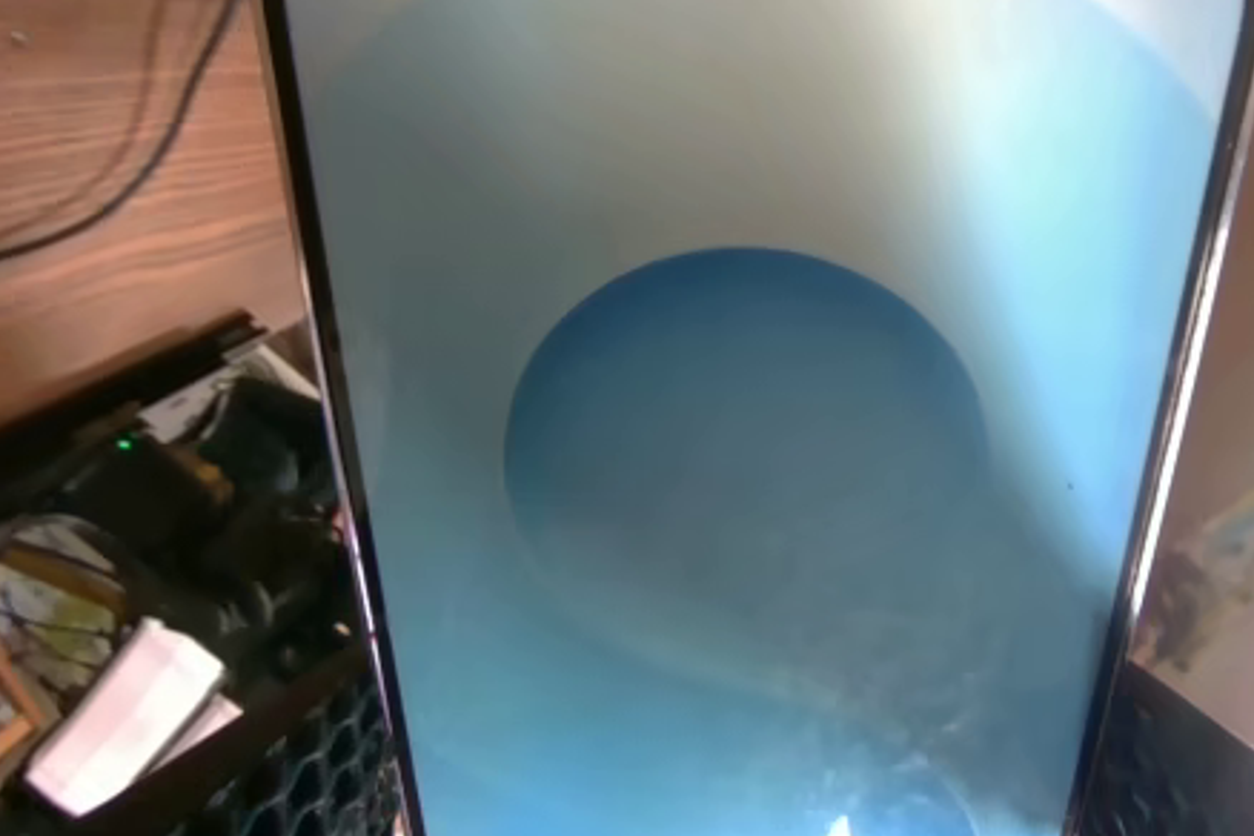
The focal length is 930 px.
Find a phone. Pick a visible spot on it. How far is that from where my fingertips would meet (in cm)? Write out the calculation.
Where the fingertips would meet: at (736, 695), depth ≈ 9.5 cm
Phone: at (760, 133), depth ≈ 6.7 cm
Forward = object depth - fingertip depth = 6.7 - 9.5 = -2.8 cm
Right of the fingertips ≈ 0.2 cm
Down from the fingertips ≈ -5.0 cm
Total distance = sqrt(forward^2 + right^2 + down^2) = sqrt((-2.8)^2 + 0.2^2 + (-5.0)^2) = 5.7 cm
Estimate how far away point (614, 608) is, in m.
0.082
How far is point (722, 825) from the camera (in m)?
0.093
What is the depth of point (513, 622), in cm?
8.3
